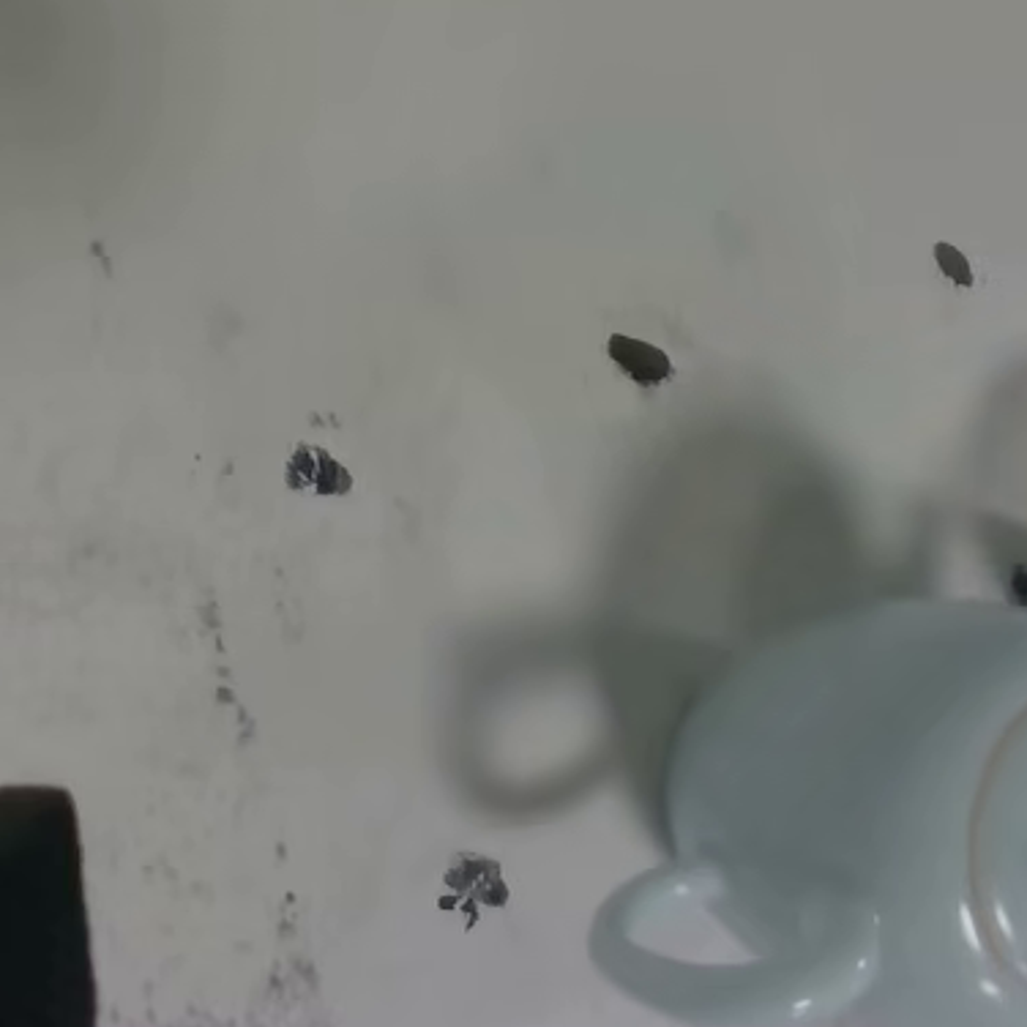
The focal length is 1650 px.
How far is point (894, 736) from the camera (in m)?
0.258
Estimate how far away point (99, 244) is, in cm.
25.4
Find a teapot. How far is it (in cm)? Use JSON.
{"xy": [869, 782], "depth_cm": 25.7}
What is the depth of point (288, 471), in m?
0.269
